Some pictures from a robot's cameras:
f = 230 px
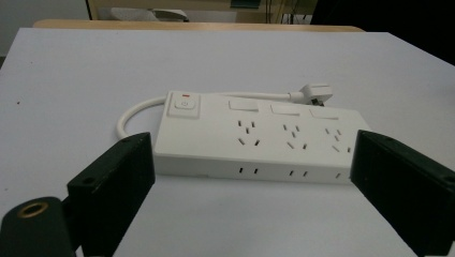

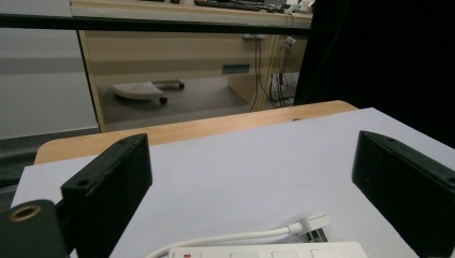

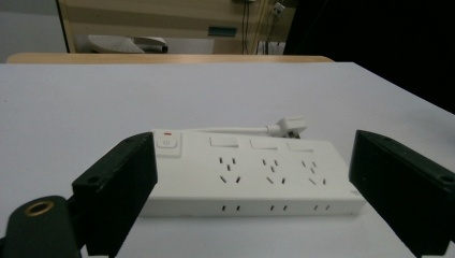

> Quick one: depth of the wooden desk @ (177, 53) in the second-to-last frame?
1368 mm
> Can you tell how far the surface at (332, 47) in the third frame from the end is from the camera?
475 mm
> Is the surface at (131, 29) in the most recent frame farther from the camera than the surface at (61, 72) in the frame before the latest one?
Yep
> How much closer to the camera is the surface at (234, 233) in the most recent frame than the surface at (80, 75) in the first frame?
77 mm
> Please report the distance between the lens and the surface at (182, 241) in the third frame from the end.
156 mm
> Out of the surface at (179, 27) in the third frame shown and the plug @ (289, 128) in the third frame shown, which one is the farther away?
The surface at (179, 27) in the third frame shown
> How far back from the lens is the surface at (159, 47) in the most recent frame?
1928 mm
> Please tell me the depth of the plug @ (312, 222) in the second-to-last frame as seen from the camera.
273 mm
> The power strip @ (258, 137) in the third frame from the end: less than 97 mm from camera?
Nope
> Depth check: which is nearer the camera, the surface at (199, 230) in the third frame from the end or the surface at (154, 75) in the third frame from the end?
The surface at (199, 230) in the third frame from the end
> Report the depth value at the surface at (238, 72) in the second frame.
1621 mm
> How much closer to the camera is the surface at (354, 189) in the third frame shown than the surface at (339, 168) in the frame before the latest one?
192 mm
